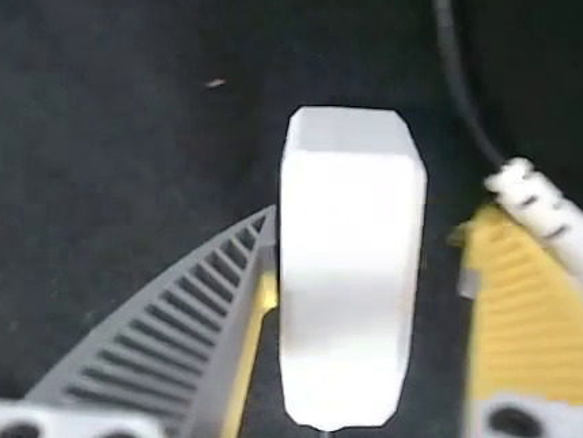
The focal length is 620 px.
<question>How wide does the hand have to open to take the white socket block at x=351, y=169? A rough figure will do.</question>
<answer>I'd say 2 centimeters.</answer>
<question>What size is the white socket block at x=351, y=169 along its longest edge? A rough figure will do.</question>
<answer>Roughly 5 centimeters at its longest.</answer>
